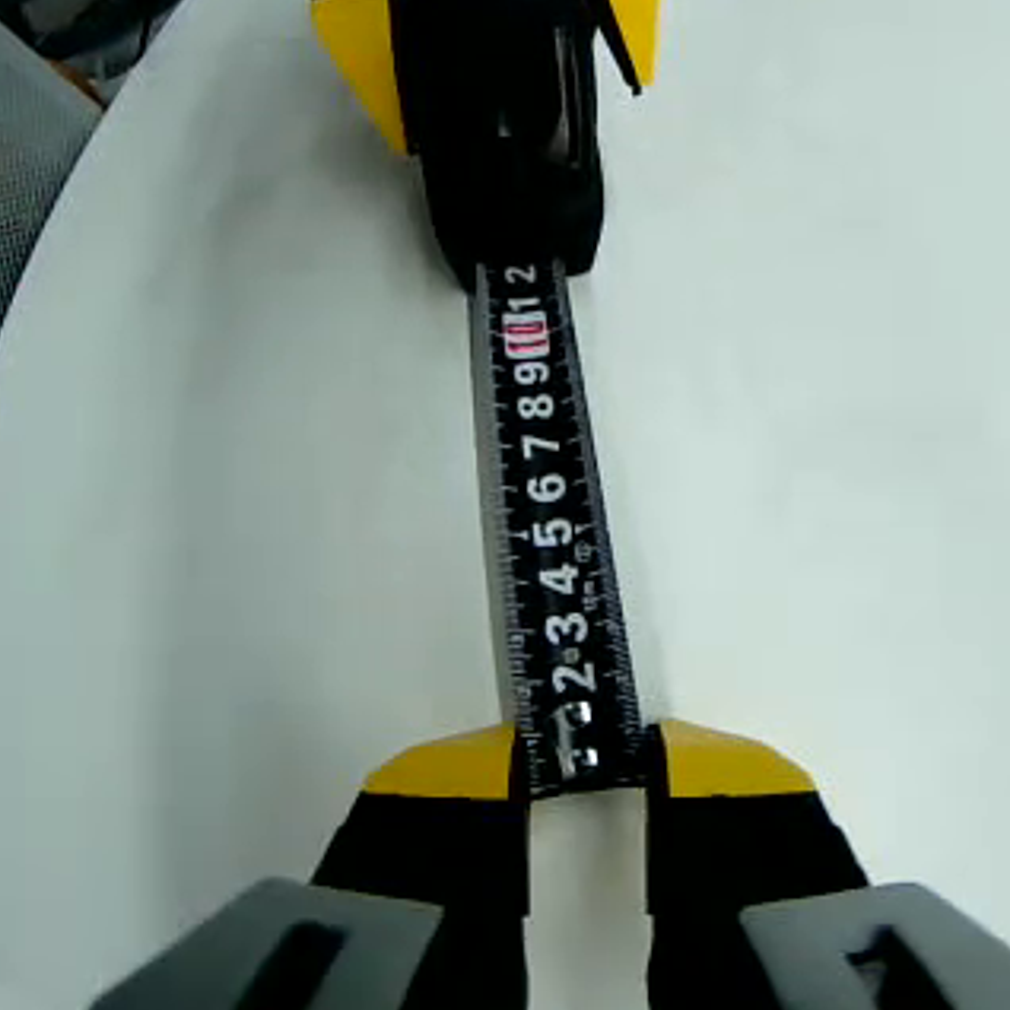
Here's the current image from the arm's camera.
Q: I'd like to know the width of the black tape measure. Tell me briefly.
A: Somewhere near 2.4cm.
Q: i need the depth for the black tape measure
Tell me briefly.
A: Looks like 13.6cm.
